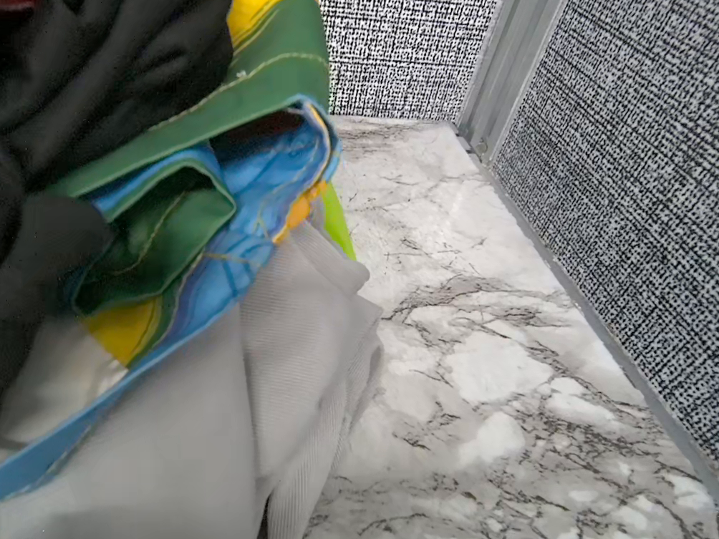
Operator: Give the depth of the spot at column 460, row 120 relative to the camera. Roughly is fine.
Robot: It's about 51 centimeters away.
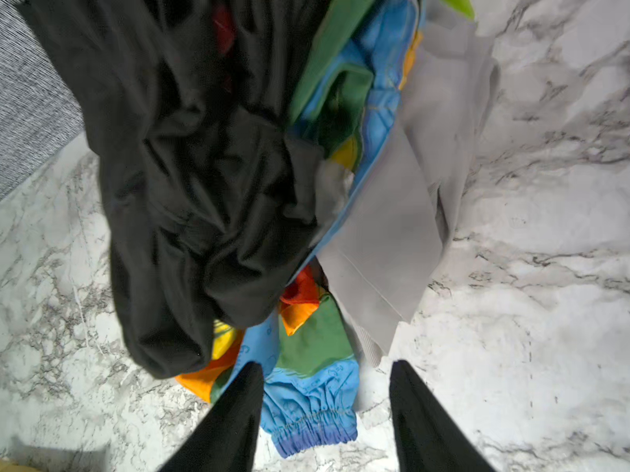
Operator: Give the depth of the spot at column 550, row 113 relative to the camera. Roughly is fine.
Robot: It's about 17 centimeters away.
